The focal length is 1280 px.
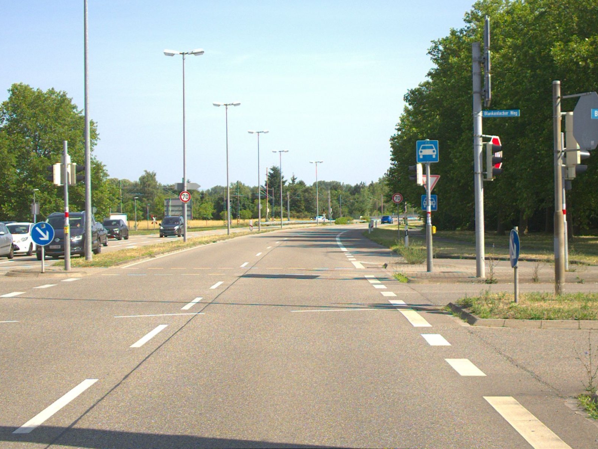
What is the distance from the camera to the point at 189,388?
38.0 feet

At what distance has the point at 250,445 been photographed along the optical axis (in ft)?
28.5

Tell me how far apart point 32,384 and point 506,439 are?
4.74 metres

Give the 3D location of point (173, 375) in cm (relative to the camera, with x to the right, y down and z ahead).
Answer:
(-123, 146, 1254)

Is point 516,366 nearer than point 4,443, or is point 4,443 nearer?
point 4,443

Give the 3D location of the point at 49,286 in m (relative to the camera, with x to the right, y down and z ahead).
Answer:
(-5.33, 1.32, 27.36)

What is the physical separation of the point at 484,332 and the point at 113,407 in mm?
7871

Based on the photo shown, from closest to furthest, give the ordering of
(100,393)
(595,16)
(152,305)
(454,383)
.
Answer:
(100,393)
(454,383)
(152,305)
(595,16)

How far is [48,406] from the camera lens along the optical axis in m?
10.3

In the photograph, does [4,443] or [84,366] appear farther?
[84,366]

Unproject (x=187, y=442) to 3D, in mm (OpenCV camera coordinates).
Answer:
(-764, 1481, 8764)

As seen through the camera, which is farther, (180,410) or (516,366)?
(516,366)

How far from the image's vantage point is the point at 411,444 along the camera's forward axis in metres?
8.81

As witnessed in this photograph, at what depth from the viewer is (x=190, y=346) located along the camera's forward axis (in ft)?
50.1

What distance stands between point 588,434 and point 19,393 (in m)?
4.88

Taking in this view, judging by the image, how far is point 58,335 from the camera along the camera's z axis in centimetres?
1659

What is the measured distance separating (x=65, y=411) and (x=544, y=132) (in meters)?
54.5

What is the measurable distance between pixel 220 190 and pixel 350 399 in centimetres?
5816

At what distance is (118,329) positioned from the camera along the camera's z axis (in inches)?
683

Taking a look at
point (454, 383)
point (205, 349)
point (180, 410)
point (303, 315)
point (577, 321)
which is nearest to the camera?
point (180, 410)

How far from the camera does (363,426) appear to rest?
31.2ft

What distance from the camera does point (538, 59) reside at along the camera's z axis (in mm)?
63695

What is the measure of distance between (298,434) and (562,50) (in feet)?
188
